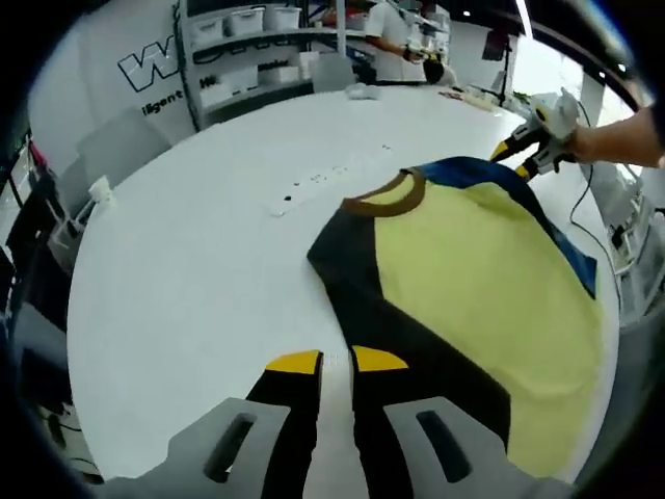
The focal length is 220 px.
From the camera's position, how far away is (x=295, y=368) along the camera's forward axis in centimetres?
8.8

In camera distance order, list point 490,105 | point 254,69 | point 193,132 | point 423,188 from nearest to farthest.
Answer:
point 423,188 < point 490,105 < point 254,69 < point 193,132

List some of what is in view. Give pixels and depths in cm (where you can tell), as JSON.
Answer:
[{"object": "brown collar", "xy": [390, 198], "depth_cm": 27.5}, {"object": "grey chair", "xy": [114, 146]}, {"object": "T-shirt", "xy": [468, 270], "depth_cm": 20.3}, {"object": "white table", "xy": [187, 270], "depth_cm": 21.8}]

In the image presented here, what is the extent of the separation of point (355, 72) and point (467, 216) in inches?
96.84

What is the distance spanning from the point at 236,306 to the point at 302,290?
0.067 meters

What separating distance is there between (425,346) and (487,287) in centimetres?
10.2

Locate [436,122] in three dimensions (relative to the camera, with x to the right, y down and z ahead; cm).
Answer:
(30.0, -38.2, 53.6)

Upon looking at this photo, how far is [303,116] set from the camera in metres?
0.551

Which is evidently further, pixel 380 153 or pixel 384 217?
pixel 380 153

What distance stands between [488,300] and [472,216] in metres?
0.126

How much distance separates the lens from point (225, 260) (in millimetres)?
227

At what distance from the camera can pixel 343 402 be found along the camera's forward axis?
137 mm

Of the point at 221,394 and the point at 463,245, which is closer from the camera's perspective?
the point at 221,394

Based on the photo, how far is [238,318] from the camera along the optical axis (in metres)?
0.183

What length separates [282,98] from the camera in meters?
1.794

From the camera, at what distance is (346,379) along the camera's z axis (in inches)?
5.85

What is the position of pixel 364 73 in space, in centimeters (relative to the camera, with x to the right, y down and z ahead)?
(30.0, -193.5, 185.3)

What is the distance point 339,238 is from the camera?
0.234 metres
